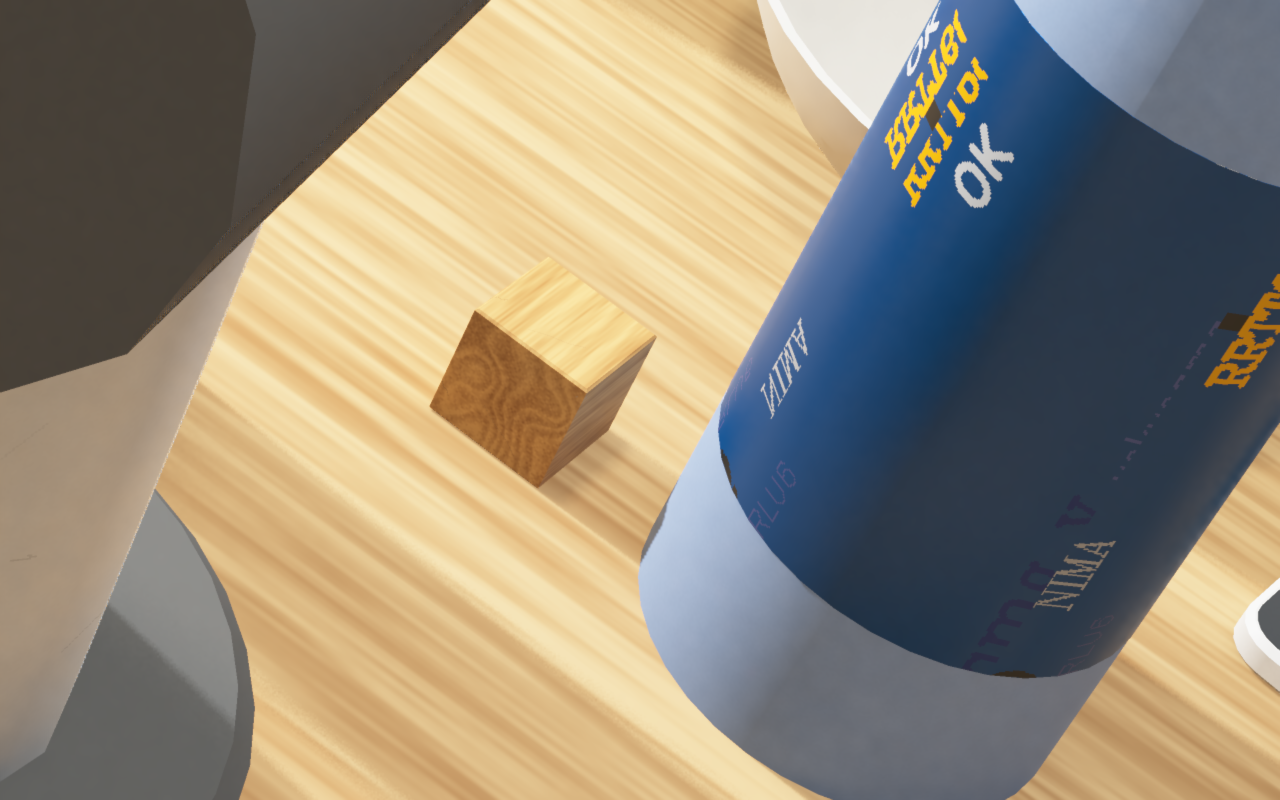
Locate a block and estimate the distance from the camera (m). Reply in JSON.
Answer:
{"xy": [542, 371], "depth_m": 0.636}

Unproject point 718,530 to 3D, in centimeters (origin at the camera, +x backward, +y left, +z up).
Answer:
(-61.1, -1.4, -2.4)

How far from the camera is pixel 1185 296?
21.23 inches

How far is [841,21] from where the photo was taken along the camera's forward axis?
2.610 ft

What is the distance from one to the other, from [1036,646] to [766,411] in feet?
0.21

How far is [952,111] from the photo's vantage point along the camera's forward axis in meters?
0.55

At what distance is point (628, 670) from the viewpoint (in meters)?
0.62

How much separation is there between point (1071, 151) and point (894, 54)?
0.911ft

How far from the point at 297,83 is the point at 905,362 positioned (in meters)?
0.21

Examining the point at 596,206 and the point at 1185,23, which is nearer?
the point at 1185,23

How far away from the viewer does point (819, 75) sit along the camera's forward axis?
0.71 metres

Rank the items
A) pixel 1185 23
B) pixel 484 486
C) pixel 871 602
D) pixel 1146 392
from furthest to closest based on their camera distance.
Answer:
pixel 484 486 → pixel 871 602 → pixel 1146 392 → pixel 1185 23

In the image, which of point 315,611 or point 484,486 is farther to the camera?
point 484,486

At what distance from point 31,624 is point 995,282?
17.2 cm

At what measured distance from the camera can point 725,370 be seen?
0.70 m

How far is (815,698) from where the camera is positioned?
60.5 centimetres

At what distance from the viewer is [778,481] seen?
594 mm

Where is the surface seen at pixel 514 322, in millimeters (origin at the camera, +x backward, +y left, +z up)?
(-639, 24, 15)
